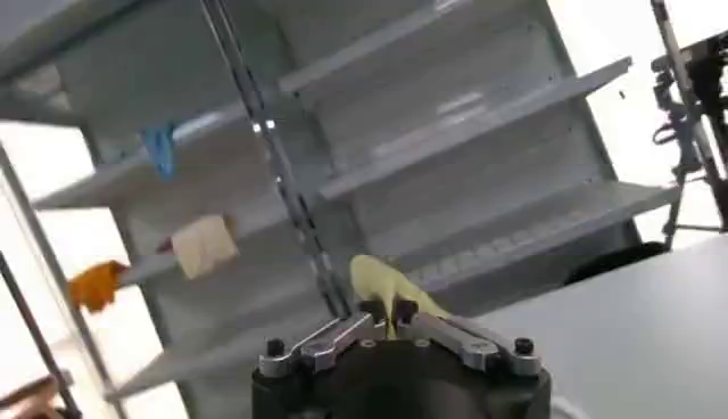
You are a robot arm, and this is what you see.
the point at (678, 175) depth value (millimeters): 1268
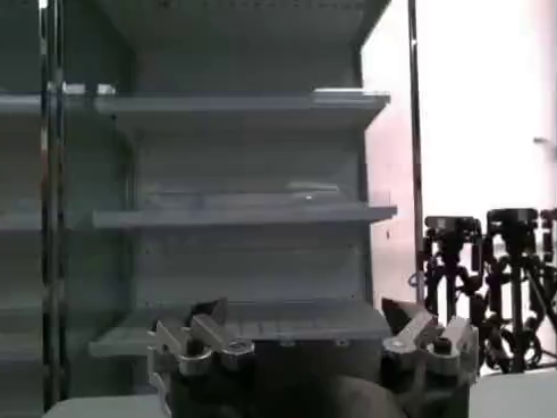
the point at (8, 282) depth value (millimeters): 1395
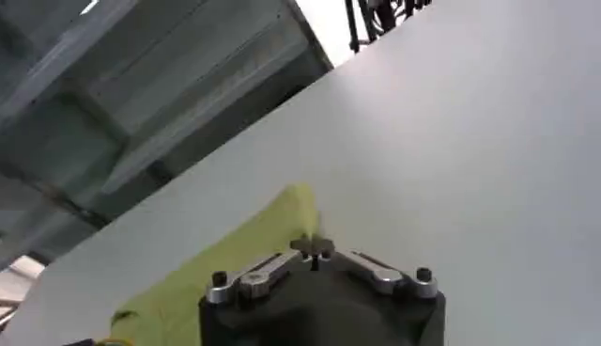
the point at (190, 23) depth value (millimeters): 1170
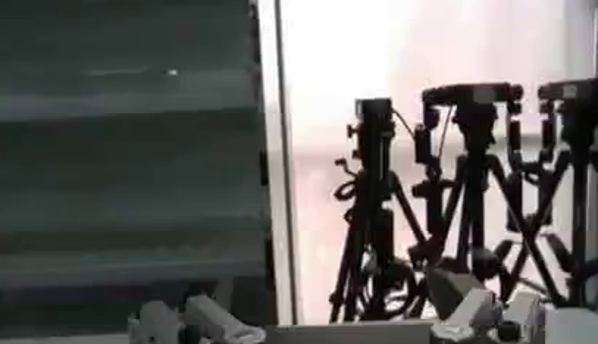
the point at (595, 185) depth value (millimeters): 1193
